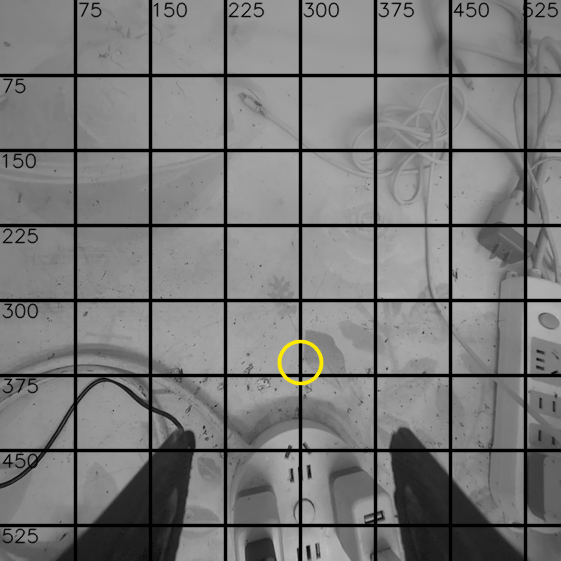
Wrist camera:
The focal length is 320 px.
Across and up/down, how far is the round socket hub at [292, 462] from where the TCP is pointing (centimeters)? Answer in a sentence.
The lateral and vertical move bringing the gripper in line with the round socket hub at [292, 462] is 0.2cm right and 12.4cm down.
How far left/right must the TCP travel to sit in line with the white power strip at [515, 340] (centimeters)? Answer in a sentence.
The left/right gap between the gripper fingers and the white power strip at [515, 340] measures 20.0cm right.
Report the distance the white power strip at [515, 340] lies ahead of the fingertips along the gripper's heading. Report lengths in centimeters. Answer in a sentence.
Only counting the approach direction, the white power strip at [515, 340] is forward of the fingertip plane by 16.0cm.
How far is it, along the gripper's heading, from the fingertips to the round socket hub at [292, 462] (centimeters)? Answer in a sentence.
The fingertips would draw level with the round socket hub at [292, 462] after a forward move of 8.0cm.
